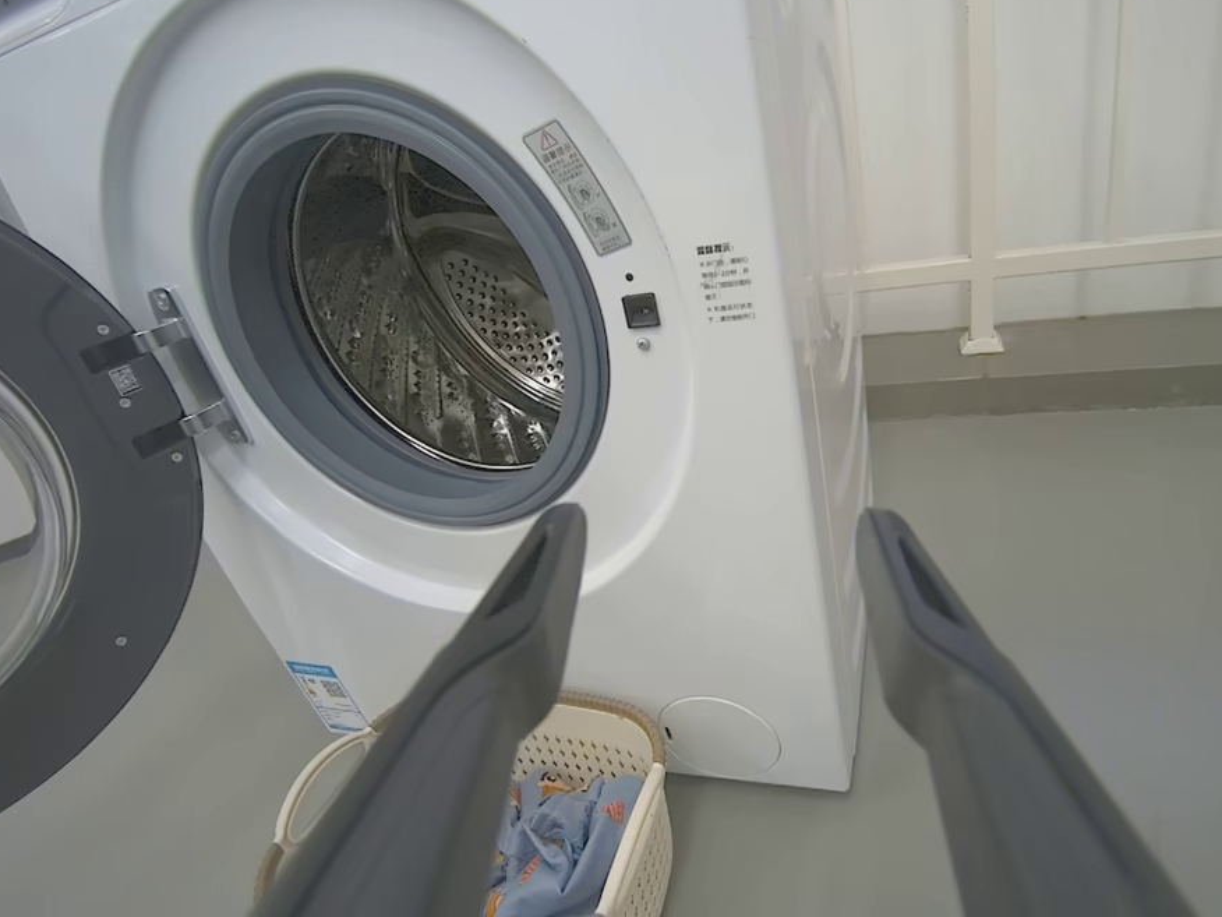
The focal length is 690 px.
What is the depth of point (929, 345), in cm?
120.9
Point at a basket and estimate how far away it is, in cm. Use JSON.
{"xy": [597, 740], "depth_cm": 57.1}
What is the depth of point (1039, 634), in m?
0.712
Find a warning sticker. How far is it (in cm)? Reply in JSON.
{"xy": [548, 140], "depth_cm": 38.6}
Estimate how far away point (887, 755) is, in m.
0.612
